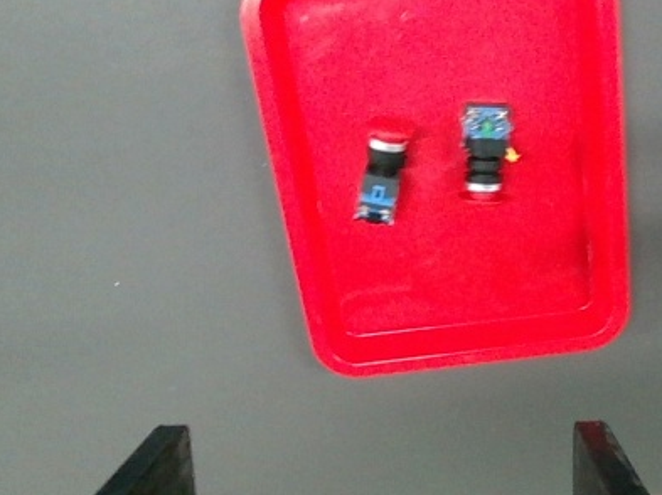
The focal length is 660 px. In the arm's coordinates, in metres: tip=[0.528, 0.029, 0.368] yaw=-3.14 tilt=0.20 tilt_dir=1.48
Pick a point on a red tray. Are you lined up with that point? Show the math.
Red tray: pixel (371, 42)
Spot straight below the gripper: (421, 162)
Offset right in the picture: about -0.036 m
Offset up in the picture: about 0.094 m
Picture right, in the arm's axes = (cos(yaw), sin(yaw)) = (cos(-3.14), sin(-3.14)) = (-1.000, -0.002)
Picture up, in the arm's axes = (-sin(yaw), cos(yaw)) = (0.002, -1.000)
Move = offset right * picture right + offset up * picture up = -0.036 * (-1.000, -0.002) + 0.094 * (0.002, -1.000) = (0.036, -0.094) m
Target = tip + move = (0.528, 0.029) + (0.036, -0.094) = (0.564, -0.065) m
Distance to move = sqrt(0.036^2 + (-0.094)^2) = 0.101 m
Lined up (within 0.02 m)? 0.101 >= 0.02, so no
